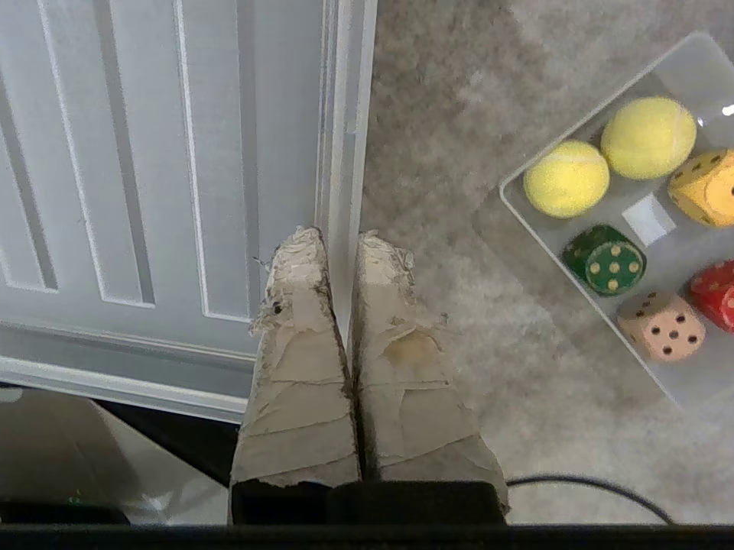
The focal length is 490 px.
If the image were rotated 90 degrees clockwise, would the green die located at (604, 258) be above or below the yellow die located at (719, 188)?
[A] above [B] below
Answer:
A
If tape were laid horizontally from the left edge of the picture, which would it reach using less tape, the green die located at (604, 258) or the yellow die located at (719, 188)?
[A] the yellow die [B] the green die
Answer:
B
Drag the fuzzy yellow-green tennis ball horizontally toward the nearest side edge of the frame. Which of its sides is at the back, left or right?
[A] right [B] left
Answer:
B
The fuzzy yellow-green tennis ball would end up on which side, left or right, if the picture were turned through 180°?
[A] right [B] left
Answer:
B
